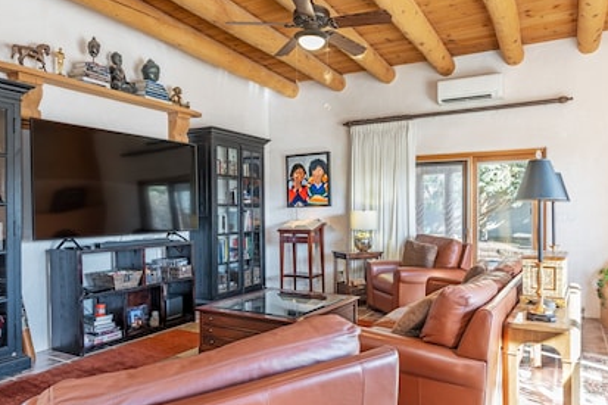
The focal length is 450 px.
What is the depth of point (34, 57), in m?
3.693
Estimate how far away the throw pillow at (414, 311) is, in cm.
230.7
